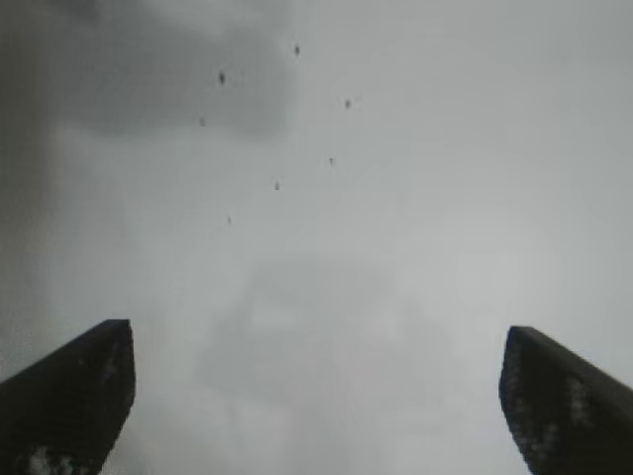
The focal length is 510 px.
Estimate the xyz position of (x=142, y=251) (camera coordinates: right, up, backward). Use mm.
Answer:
(-109, -16, -314)

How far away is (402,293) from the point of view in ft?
1.032

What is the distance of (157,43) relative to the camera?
0.289 metres

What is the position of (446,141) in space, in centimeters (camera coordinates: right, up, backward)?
(7.4, 5.0, -29.5)

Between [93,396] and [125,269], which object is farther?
[125,269]

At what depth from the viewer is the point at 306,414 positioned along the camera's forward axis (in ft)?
1.094

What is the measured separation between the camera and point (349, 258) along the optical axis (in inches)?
12.24

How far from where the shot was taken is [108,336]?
0.106 metres

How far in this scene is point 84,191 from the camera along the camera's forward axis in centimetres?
30.7

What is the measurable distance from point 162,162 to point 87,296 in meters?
0.099

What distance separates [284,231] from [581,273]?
181 mm

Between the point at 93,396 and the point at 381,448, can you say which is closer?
the point at 93,396

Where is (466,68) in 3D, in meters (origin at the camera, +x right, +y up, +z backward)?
(0.082, 0.089, -0.287)

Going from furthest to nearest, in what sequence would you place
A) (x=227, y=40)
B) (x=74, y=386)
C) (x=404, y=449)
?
1. (x=404, y=449)
2. (x=227, y=40)
3. (x=74, y=386)

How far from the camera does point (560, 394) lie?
98 millimetres

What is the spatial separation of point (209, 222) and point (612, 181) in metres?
0.239

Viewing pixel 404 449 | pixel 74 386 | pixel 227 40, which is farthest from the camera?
pixel 404 449

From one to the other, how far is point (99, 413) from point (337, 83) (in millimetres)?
228

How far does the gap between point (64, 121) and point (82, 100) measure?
17 mm

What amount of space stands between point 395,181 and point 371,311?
0.271ft

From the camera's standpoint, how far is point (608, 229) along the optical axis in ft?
0.993

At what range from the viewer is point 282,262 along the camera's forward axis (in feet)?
1.027

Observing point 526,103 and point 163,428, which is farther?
point 163,428
